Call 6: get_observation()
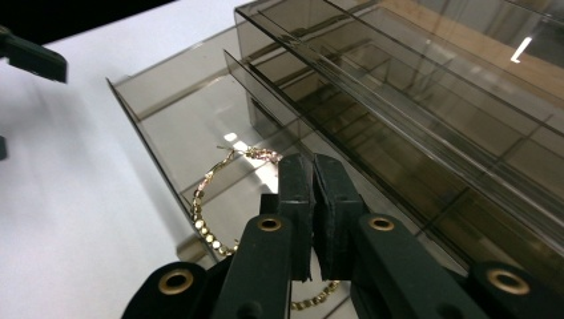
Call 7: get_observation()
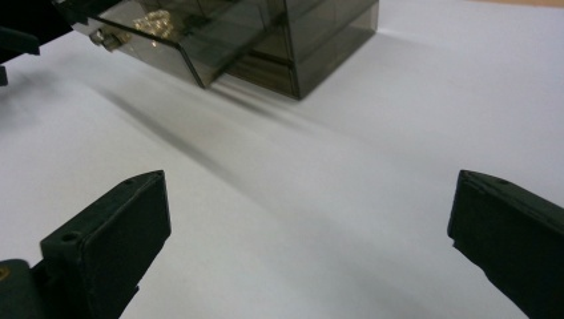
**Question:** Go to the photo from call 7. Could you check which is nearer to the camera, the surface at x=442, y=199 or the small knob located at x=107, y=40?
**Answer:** The surface at x=442, y=199.

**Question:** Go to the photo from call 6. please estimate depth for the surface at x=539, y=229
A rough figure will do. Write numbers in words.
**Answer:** Nine centimetres.

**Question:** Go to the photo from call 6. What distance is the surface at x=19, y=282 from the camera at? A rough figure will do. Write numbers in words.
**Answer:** Eighteen centimetres.

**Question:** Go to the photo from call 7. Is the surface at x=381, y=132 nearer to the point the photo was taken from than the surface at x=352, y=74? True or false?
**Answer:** True.

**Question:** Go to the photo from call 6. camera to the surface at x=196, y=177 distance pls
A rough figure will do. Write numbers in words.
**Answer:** Twenty-three centimetres.

